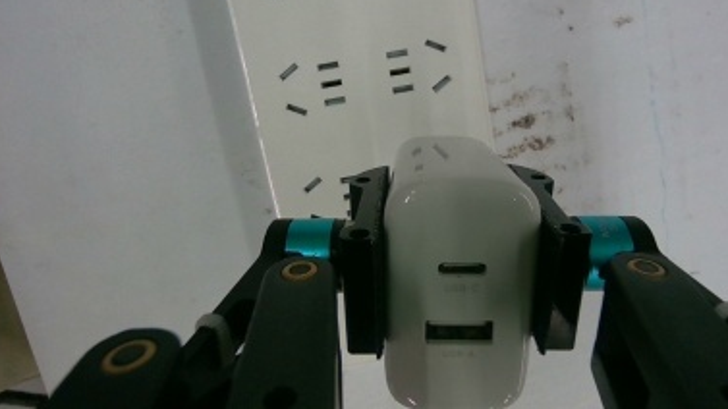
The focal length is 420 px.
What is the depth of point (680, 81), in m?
0.186
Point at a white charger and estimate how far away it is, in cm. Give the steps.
Pixel: (458, 284)
Opposite edges: (386, 271), (531, 273)
Size in pixels = sqrt((531 - 386)^2 + (273 - 271)^2) = 145 px
Actual size: about 2.8 cm
Distance = focal length * actual size / size in pixels = 420 * 2.8 / 145 = 8.1 cm
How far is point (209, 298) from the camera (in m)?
0.190
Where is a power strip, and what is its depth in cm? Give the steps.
Pixel: (352, 62)
Opposite edges: (247, 86), (478, 56)
Size in pixels = sqrt((478 - 247)^2 + (86 - 56)^2) = 233 px
Actual size: about 8.4 cm
Distance = focal length * actual size / size in pixels = 420 * 8.4 / 233 = 15.1 cm
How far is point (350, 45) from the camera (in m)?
0.149
